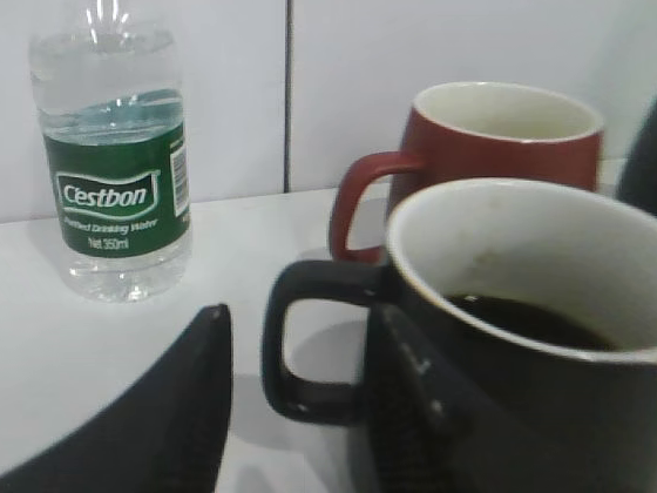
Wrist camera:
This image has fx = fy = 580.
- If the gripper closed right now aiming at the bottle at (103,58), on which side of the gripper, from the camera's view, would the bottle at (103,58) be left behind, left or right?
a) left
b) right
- a
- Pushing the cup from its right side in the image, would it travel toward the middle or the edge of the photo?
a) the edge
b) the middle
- b
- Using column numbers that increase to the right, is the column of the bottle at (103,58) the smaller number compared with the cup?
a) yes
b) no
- a
